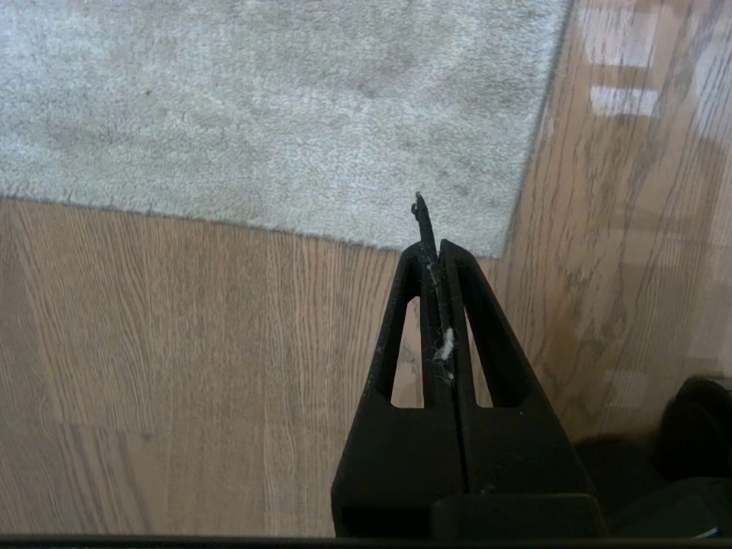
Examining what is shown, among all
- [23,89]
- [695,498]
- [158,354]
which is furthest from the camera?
[158,354]

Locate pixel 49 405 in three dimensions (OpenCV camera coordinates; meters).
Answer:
(-0.389, 0.161, 0.620)

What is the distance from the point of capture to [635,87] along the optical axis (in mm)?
409

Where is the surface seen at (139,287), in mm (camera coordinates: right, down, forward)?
(-238, 15, 531)

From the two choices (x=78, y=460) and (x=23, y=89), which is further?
(x=78, y=460)

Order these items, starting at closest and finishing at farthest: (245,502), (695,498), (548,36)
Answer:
(695,498) < (548,36) < (245,502)

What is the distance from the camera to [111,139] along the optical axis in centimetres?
45.9

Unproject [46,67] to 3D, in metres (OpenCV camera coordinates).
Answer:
(-0.276, -0.179, 0.440)

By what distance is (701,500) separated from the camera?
33.1 centimetres

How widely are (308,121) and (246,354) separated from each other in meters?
0.26

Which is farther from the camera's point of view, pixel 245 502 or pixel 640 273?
pixel 245 502

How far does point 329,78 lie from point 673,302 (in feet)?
1.32

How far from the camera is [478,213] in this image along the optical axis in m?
0.45

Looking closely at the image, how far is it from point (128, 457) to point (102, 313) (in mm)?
211

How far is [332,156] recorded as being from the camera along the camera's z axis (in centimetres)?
44.2

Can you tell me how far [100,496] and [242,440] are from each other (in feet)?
0.78

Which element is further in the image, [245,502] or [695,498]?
[245,502]

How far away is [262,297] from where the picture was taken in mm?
521

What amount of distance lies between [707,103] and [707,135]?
27 millimetres

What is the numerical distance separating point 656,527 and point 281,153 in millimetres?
416

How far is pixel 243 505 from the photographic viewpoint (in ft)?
2.12

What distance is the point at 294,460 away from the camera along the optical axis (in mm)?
608

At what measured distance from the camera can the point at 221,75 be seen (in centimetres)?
42.6
